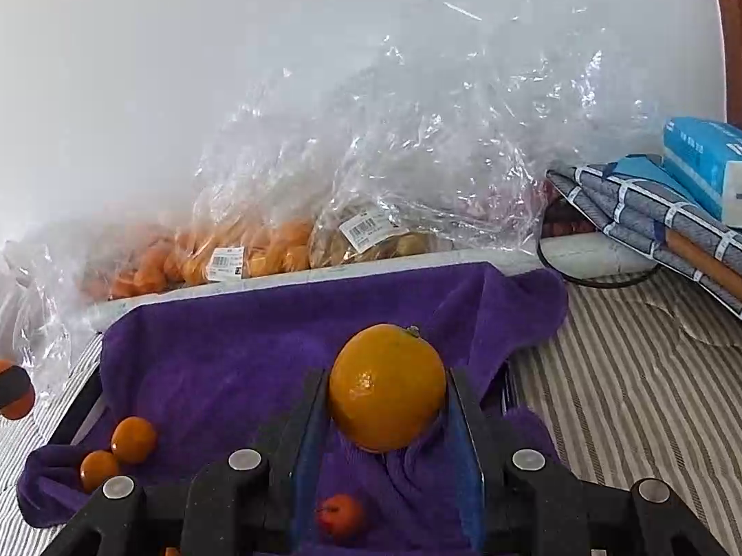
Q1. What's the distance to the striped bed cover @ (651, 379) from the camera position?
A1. 21.8 centimeters.

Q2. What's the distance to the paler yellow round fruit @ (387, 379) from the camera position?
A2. 10.8 centimeters.

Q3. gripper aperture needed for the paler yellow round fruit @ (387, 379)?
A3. 3.2 centimeters.

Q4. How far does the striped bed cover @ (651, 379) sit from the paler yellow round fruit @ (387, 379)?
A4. 20.0 centimeters.

